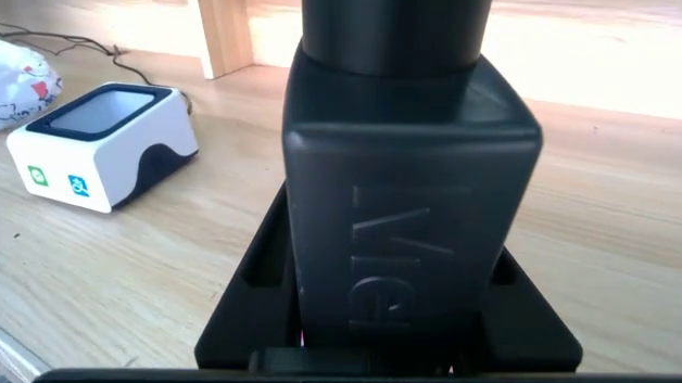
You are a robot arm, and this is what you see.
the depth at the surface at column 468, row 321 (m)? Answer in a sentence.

From where the picture was taken, the surface at column 468, row 321 is about 0.072 m away.

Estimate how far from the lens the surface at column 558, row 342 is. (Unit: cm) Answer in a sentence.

The camera is separated from the surface at column 558, row 342 by 6.8 cm.

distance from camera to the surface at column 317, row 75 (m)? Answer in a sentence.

The estimated depth of the surface at column 317, row 75 from the camera is 0.060 m.

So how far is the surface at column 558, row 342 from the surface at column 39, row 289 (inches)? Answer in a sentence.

From the surface at column 558, row 342 to the surface at column 39, row 289 it is 11.2 in.

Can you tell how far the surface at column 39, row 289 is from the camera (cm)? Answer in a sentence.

The z-distance from the camera to the surface at column 39, row 289 is 22.7 cm.

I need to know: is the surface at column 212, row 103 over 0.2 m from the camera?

yes

